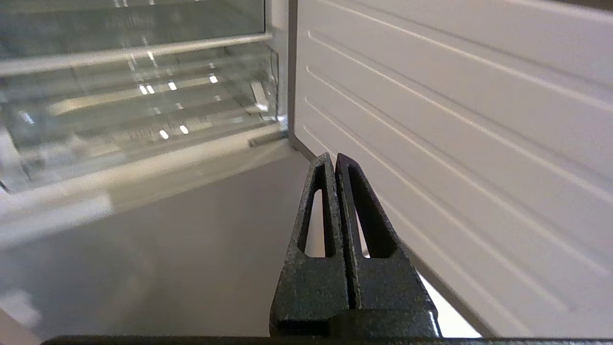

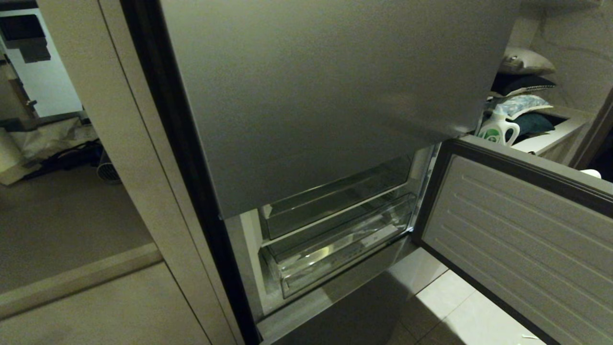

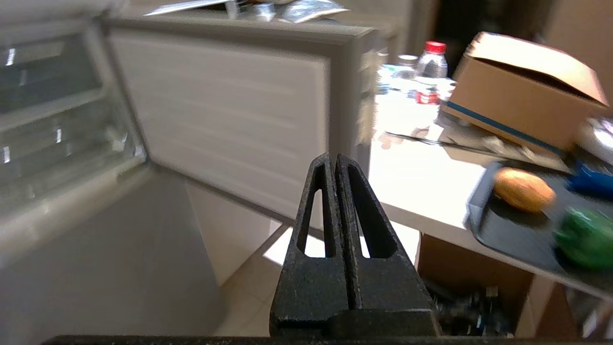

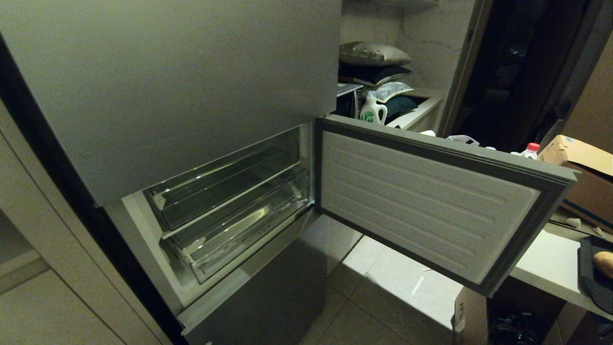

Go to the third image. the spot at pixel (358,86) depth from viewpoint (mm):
402
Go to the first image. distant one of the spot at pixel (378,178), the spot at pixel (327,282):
spot at pixel (378,178)
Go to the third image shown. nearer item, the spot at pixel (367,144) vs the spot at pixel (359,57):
spot at pixel (359,57)
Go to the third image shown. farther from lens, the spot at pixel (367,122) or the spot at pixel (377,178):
spot at pixel (377,178)
